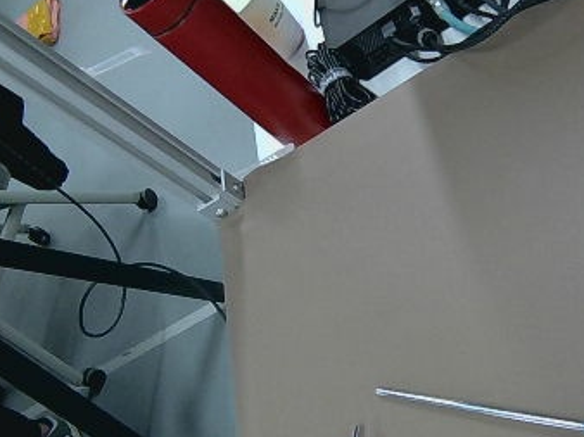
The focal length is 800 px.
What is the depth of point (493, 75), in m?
0.624
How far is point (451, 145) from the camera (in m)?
0.617
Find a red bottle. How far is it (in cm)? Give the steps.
Location: (223, 40)
Edge pixels: (202, 78), (249, 28)
Size in the image = sqrt((249 - 202)^2 + (78 - 28)^2) = 69 px
Actual size ≈ 6.2 cm
Depth = focal length * actual size / size in the image = 800 * 6.2 / 69 = 71.9 cm
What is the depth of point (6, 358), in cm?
123.5
